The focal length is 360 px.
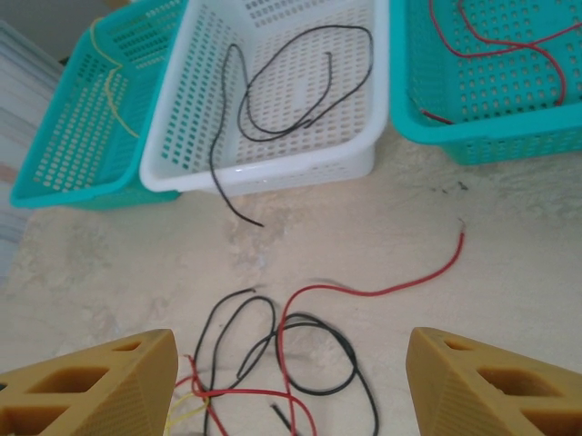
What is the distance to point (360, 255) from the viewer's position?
34.7cm

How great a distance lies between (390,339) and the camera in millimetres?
306

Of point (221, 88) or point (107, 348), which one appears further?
point (221, 88)

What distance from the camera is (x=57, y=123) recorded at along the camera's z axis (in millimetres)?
564

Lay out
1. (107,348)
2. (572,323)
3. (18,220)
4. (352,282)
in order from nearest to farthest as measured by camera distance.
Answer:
(107,348), (572,323), (352,282), (18,220)

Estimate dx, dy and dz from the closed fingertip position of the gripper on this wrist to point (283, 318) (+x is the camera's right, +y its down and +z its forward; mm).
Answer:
(-6, 67, 259)

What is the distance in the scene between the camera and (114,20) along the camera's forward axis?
1.951 feet

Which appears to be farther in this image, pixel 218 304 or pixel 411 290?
pixel 218 304

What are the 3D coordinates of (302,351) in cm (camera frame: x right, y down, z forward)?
(1.3, 12.8, 33.8)

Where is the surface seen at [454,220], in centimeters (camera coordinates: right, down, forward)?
(14.8, 0.4, 31.9)

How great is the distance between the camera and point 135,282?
1.564 feet

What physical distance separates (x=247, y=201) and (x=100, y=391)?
1.245 ft

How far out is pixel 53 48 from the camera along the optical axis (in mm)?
2948

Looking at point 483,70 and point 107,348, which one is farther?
point 483,70

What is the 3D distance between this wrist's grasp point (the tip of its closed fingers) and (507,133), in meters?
0.205

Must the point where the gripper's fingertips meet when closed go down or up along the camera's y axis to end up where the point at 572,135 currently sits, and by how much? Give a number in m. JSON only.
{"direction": "up", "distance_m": 0.092}

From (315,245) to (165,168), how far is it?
0.609ft

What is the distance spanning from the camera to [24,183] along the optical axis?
1.692 feet

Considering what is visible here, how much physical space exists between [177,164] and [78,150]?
11.12 inches

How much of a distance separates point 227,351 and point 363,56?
37.4cm

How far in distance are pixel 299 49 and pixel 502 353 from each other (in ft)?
1.616

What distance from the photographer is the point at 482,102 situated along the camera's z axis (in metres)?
0.345

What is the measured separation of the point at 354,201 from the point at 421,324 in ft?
0.448

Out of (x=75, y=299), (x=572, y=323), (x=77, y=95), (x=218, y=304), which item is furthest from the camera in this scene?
(x=77, y=95)

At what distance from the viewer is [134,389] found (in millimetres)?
72

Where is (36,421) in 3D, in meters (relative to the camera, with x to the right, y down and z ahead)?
(-0.043, 0.035, 0.061)

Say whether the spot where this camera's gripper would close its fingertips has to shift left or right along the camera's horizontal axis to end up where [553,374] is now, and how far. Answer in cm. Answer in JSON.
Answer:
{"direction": "right", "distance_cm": 5.0}
